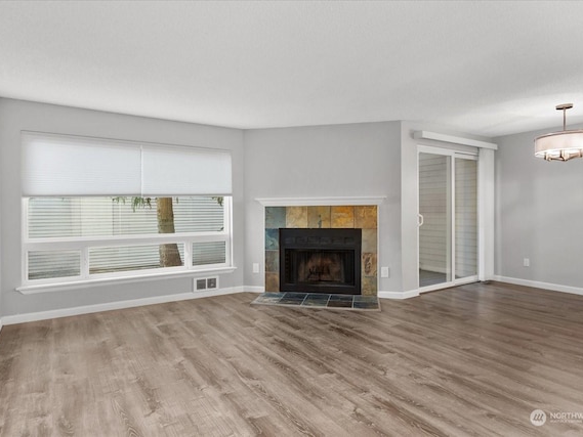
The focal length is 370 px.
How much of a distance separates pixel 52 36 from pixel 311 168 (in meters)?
3.29

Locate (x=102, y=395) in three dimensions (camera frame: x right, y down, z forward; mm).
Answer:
(-1218, 1144, 2349)

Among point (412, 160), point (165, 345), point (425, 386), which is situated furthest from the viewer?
point (412, 160)

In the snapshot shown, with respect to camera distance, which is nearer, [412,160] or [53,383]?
[53,383]

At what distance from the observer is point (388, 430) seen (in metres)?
1.99

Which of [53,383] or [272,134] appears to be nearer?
[53,383]

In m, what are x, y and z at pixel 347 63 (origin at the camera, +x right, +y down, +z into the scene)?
(0.45, -1.23, 2.93)

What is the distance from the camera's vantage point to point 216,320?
12.8 ft

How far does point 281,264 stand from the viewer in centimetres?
516

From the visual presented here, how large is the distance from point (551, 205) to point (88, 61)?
5993mm

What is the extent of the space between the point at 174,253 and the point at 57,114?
2.08 meters

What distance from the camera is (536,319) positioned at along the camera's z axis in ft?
13.1

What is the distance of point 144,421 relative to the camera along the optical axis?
2073 millimetres

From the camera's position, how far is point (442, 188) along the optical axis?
5433 mm

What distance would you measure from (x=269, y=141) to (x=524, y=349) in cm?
372

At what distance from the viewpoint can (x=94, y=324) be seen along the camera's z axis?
12.3 feet

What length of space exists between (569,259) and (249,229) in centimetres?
449

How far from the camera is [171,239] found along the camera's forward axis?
4761 mm

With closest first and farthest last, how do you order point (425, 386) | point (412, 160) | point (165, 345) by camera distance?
point (425, 386) < point (165, 345) < point (412, 160)

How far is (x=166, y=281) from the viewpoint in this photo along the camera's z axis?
467 centimetres

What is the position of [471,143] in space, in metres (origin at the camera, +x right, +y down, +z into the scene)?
(2.69, -1.12, 5.56)

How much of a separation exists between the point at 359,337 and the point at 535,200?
12.9 feet

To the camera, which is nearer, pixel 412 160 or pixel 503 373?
pixel 503 373
